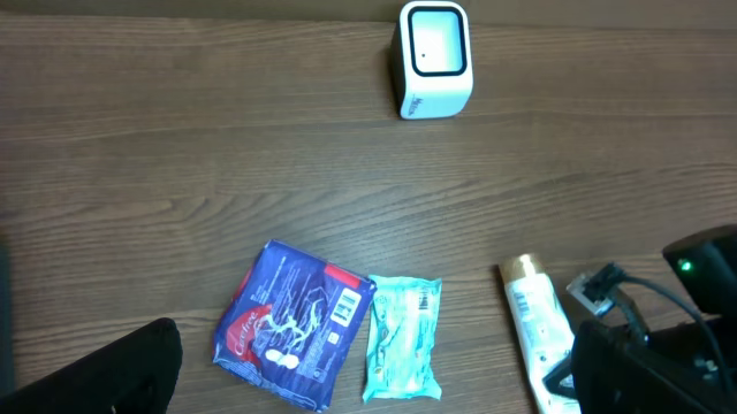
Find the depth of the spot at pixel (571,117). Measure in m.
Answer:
About 0.555 meters
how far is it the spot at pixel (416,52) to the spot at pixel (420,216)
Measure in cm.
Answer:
About 19.8 centimeters
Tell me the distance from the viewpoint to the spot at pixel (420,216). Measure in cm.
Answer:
About 46.3 centimeters
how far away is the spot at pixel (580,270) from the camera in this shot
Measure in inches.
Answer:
About 18.9 inches
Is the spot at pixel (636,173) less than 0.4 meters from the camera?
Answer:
No
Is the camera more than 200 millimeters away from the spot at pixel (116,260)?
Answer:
Yes
